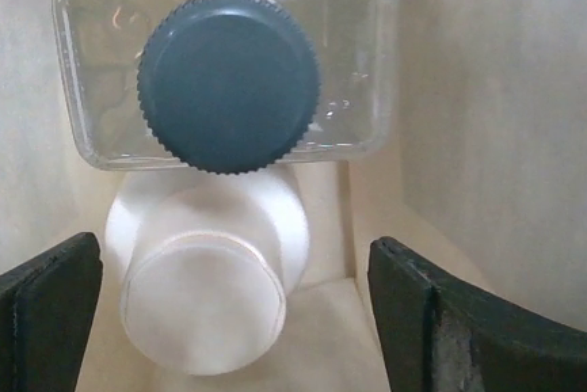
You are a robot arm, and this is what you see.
Q1. In which direction and by how much should the end effector translate sideways to align with the cream cylinder near (205,293)?
A1. 1.1 cm to the left

Q2. i need the depth for the cream cylinder near (205,293)
A. 21.3 cm B. 9.9 cm C. 14.6 cm D. 31.3 cm
A2. C. 14.6 cm

